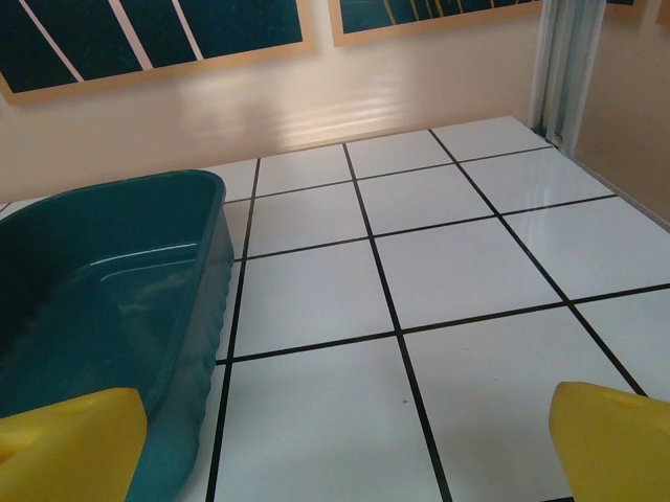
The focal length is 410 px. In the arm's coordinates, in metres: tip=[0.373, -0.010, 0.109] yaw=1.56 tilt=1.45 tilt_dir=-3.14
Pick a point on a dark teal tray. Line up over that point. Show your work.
Dark teal tray: at (115, 269)
Going straight down, the gripper lands: below the picture
Offset right in the picture ≈ -0.190 m
Offset up in the picture ≈ 0.206 m
Picture right, in the arm's axes = (cos(yaw), sin(yaw)) = (cos(1.56), sin(1.56)) = (0.011, 1.000)
Picture up, in the arm's axes = (-sin(yaw), cos(yaw)) = (-1.000, 0.011)
Move = offset right * picture right + offset up * picture up = -0.190 * (0.011, 1.000) + 0.206 * (-1.000, 0.011) = (-0.208, -0.188) m
Goal = tip + move = (0.373, -0.010) + (-0.208, -0.188) = (0.165, -0.198) m
Distance to move = sqrt((-0.208)^2 + (-0.188)^2) = 0.280 m
Already lined up (within 0.02 m)? 0.280 >= 0.02, so no
